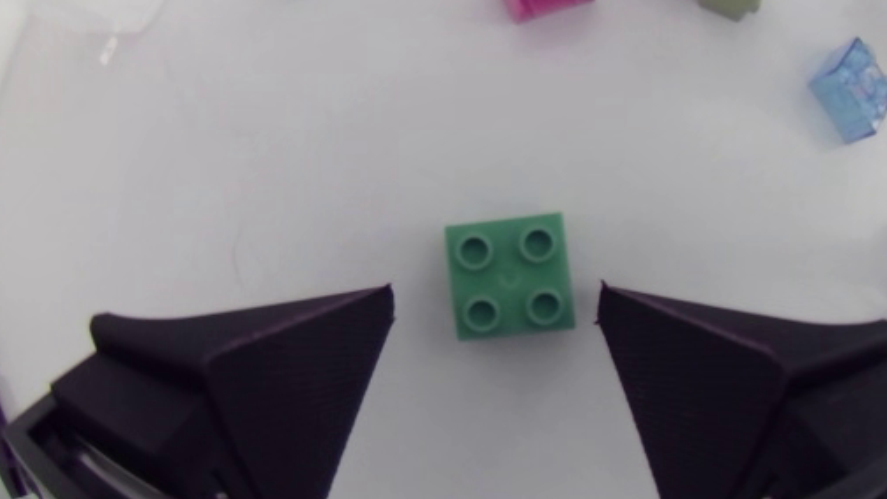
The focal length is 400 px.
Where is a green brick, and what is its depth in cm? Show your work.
Location: (508, 266)
Opposite edges: (450, 284), (568, 270)
Apparent size = √((568 − 450)² + (284 − 270)²) = 119 px
Actual size ≈ 3.1 cm
Distance from the camera = focal length × actual size ÷ apparent size = 400 × 3.1 ÷ 119 = 10.4 cm
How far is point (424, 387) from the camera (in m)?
0.12
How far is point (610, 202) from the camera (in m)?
0.12
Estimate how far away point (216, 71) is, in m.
0.14
